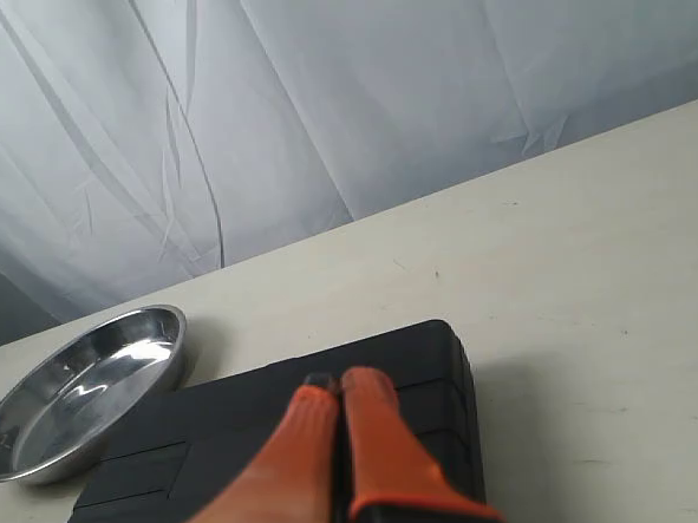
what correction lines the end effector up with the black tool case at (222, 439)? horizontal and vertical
left by 7.7cm, down by 17.4cm

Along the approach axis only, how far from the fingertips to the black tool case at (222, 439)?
21.9cm

